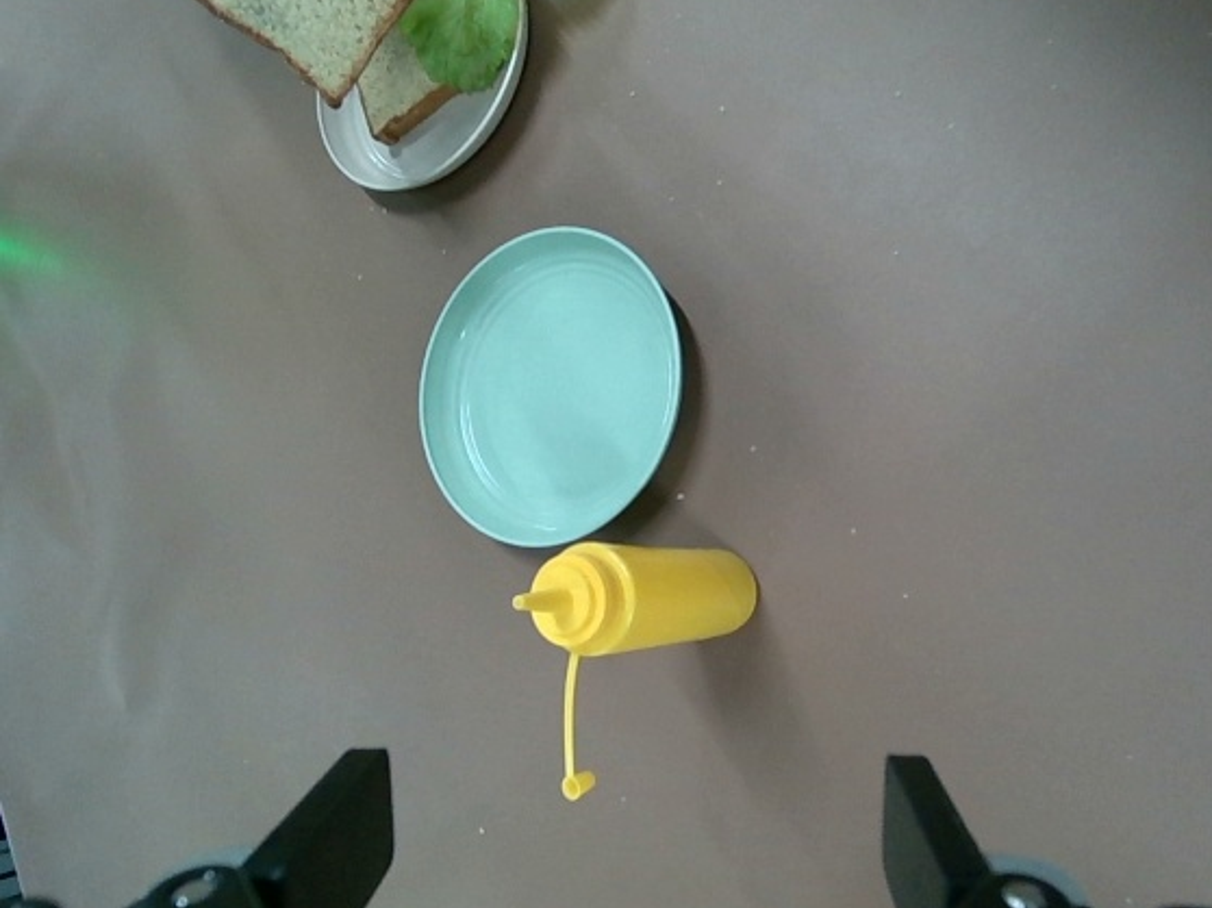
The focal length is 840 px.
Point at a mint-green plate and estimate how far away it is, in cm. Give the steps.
Location: (552, 359)
Edge pixels: (550, 229), (550, 544)
Apparent size = 544 − 229 = 315 px
Actual size ≈ 19.8 cm
Depth = focal length × actual size ÷ apparent size = 840 × 19.8 ÷ 315 = 52.8 cm
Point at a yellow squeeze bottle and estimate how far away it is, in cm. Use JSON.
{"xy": [600, 598], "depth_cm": 34.1}
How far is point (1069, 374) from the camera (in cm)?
40.5
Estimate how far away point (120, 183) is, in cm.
80.3
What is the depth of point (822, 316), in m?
0.47
